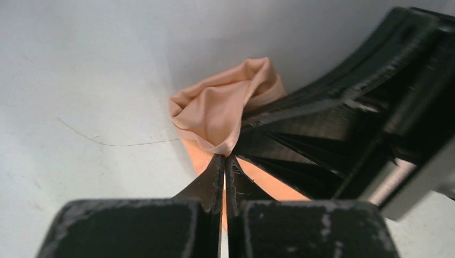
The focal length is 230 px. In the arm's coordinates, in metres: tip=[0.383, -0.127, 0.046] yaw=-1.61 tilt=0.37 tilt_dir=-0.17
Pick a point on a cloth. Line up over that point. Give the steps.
Cloth: at (209, 105)
Spot straight below the gripper: (224, 130)
Offset right in the picture ≈ -0.010 m
Offset up in the picture ≈ 0.028 m
Picture right, in the arm's axes = (cos(yaw), sin(yaw)) = (cos(-1.61), sin(-1.61)) = (-0.039, -0.999)
Picture up, in the arm's axes = (-sin(yaw), cos(yaw)) = (0.999, -0.039)
Move = offset right × picture right + offset up × picture up = -0.010 × (-0.039, -0.999) + 0.028 × (0.999, -0.039) = (0.028, 0.009) m
Target = tip + move = (0.383, -0.127) + (0.028, 0.009) = (0.411, -0.118) m
Distance to move = √(0.028² + 0.009²) = 0.029 m
Lined up already (within 0.02 m)? 0.029 ≥ 0.02, so no
